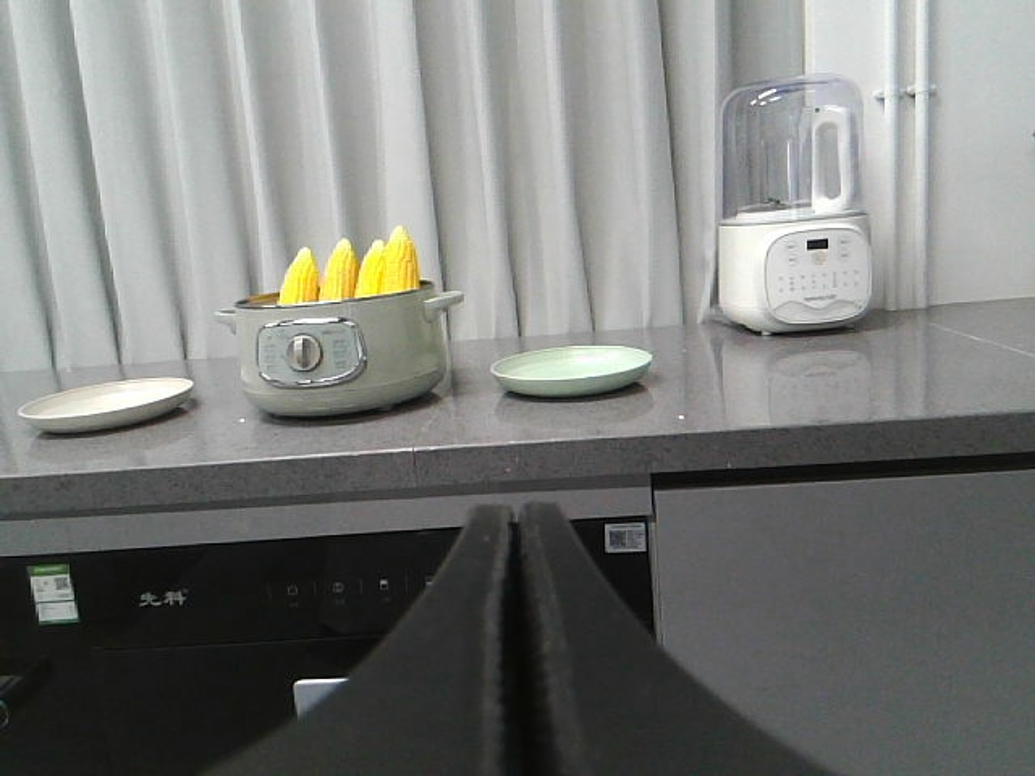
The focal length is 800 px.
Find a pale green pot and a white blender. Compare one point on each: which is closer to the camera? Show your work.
Pale green pot: at (337, 354), depth ≈ 86.6 cm
White blender: at (793, 212), depth ≈ 117.5 cm
Depths: 86.6 < 117.5
Answer: pale green pot
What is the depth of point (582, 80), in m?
1.319
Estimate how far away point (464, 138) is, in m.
1.352
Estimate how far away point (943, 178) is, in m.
1.313
